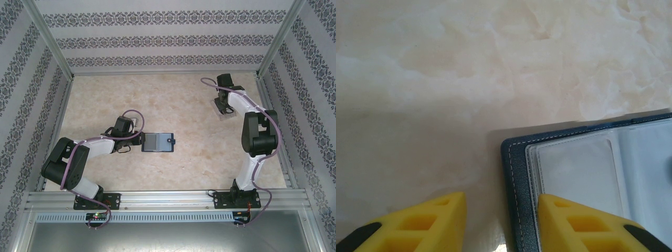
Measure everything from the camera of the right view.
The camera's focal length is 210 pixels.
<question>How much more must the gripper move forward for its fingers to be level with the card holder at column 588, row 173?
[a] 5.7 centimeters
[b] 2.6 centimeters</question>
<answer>b</answer>
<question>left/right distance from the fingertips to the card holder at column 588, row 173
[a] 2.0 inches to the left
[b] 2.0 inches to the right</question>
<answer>b</answer>
